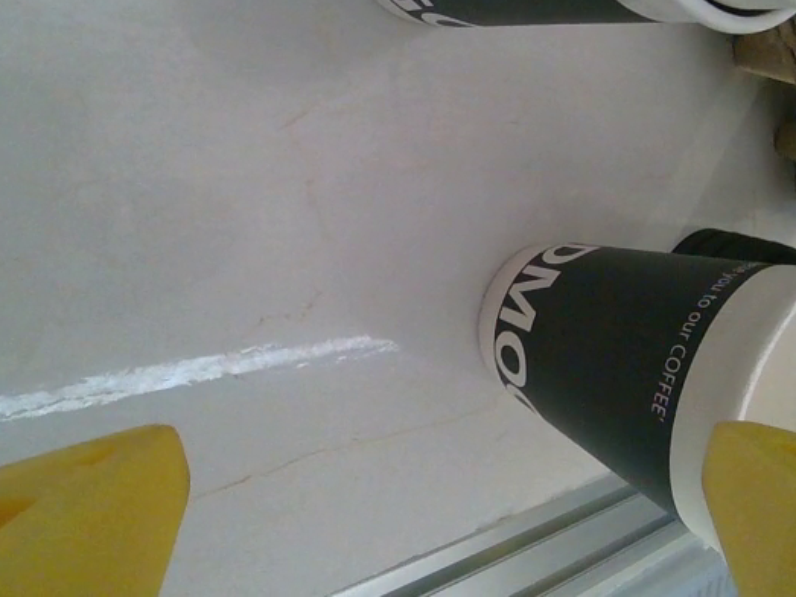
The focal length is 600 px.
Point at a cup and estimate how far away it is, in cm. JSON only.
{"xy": [635, 349], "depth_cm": 16.5}
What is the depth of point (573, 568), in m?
0.289
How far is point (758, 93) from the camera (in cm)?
31.3
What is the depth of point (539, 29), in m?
0.223
